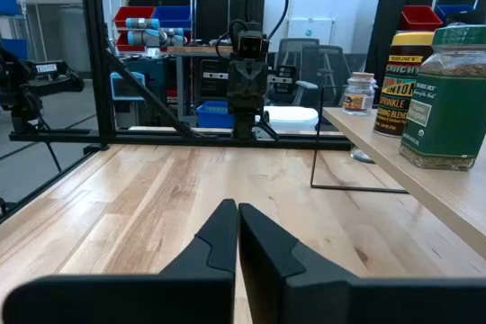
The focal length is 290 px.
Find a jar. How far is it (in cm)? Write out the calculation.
Pixel: (454, 103)
Edge pixels: (435, 168), (475, 25)
Size in pixels = √((475 − 435)² + (168 − 25)²) = 148 px
Real size ≈ 10.6 cm
Depth = focal length × real size / size in pixels = 290 × 10.6 / 148 = 20.8 cm
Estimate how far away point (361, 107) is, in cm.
43.1
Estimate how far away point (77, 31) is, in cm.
463.2
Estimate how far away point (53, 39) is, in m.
4.682
